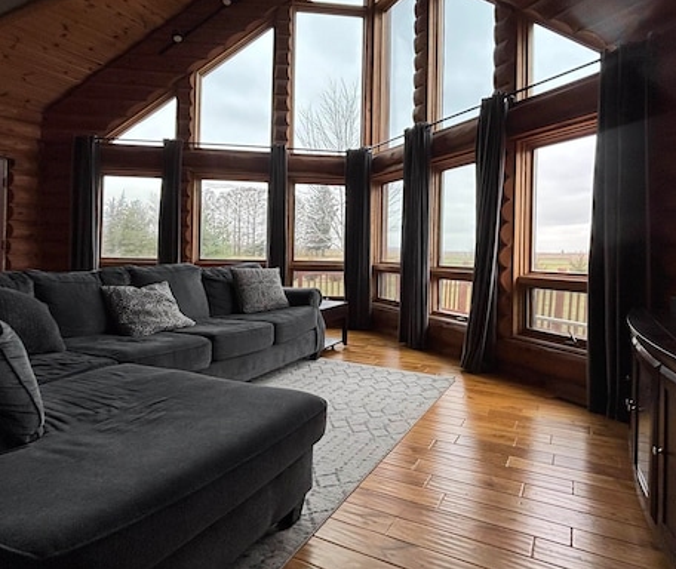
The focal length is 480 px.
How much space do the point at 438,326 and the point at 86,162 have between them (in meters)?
4.49

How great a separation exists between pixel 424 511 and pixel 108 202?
5459 millimetres

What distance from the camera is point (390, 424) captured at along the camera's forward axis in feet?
9.58

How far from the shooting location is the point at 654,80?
9.88 feet

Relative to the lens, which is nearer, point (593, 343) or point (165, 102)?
point (593, 343)

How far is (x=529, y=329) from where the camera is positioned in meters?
4.17

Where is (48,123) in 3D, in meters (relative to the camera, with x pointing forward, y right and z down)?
(5.62, -3.56, -1.98)

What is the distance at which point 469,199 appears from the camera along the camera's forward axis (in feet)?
16.0

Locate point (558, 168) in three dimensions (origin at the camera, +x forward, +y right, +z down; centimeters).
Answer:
(396, 176, -95)

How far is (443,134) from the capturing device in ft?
16.0

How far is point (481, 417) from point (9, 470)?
2.61 m

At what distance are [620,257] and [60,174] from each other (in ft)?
19.4

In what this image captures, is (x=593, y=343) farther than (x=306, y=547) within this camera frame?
Yes

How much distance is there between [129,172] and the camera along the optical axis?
19.2 ft

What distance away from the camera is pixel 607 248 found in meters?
3.19

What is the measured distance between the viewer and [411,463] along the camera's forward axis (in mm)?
2433

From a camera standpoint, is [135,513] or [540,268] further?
[540,268]

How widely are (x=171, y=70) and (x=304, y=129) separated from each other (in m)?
1.81

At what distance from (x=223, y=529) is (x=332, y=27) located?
20.4 ft

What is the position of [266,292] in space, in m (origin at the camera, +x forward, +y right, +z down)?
(4.32, -0.65, 0.06)

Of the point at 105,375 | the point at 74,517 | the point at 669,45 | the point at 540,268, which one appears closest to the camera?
the point at 74,517

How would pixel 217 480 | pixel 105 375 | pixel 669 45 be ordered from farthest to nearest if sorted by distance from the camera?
pixel 669 45 > pixel 105 375 > pixel 217 480

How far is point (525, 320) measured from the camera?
13.8 ft
